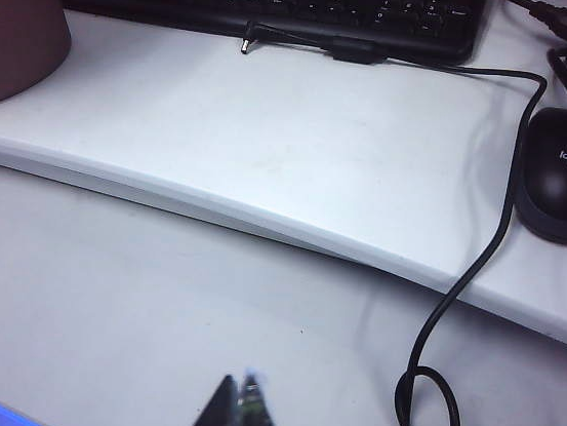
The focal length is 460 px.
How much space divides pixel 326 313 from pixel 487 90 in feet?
0.66

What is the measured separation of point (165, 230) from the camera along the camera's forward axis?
1.098 feet

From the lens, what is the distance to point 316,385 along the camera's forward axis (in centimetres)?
25.6

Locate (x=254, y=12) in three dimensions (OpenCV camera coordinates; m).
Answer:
(-0.025, -0.176, 0.408)

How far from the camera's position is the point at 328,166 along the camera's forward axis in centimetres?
29.6

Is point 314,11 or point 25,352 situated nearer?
point 25,352

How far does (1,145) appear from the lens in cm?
34.4

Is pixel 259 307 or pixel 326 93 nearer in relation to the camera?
pixel 259 307

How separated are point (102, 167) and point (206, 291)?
0.11 m

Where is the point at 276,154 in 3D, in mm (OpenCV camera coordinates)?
(-5, -39, 308)

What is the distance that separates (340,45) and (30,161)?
26.1 cm

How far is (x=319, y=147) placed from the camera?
31.0cm

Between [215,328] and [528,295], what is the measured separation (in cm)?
17.0

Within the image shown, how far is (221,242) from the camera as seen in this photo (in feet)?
1.07

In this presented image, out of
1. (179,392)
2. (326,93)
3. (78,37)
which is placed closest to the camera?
(179,392)

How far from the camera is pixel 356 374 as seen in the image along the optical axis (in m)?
0.26

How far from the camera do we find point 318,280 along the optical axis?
0.30m
